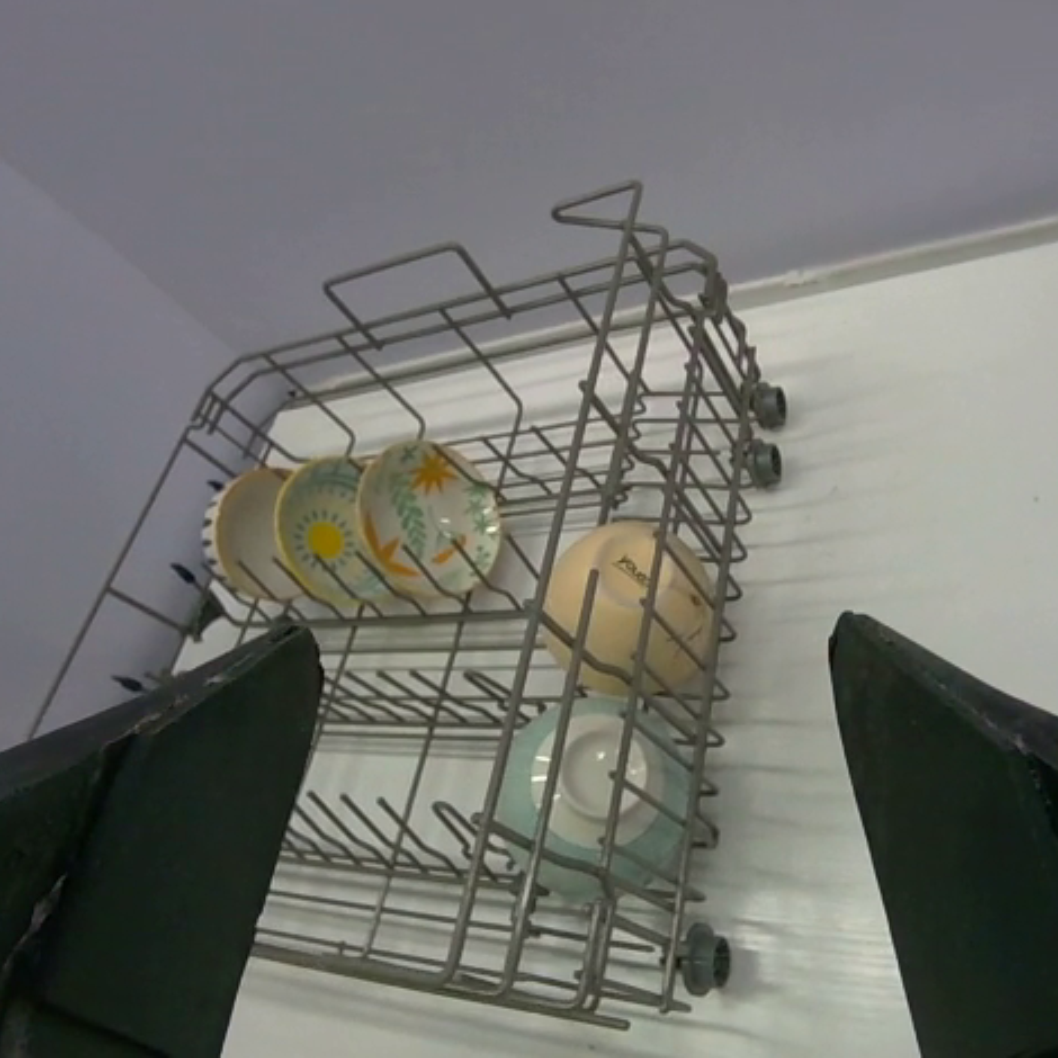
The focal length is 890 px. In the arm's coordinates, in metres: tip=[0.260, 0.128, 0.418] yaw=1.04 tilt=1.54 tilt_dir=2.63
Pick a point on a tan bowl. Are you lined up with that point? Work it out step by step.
Tan bowl: at (617, 550)
Spot straight below the gripper: (977, 1005)
Offset right in the picture: about -0.122 m
Offset up in the picture: about 0.226 m
Picture right, in the arm's axes = (cos(yaw), sin(yaw)) = (cos(1.04), sin(1.04)) = (0.506, 0.862)
Picture up, in the arm's axes = (-sin(yaw), cos(yaw)) = (-0.862, 0.506)
Move = offset right * picture right + offset up * picture up = -0.122 * (0.506, 0.862) + 0.226 * (-0.862, 0.506) = (-0.257, 0.009) m
New position = tip + move = (0.260, 0.128) + (-0.257, 0.009) = (0.003, 0.137) m
Length of the move = sqrt((-0.257)^2 + 0.009^2) = 0.257 m
Lined up (within 0.02 m)? 0.257 >= 0.02, so no
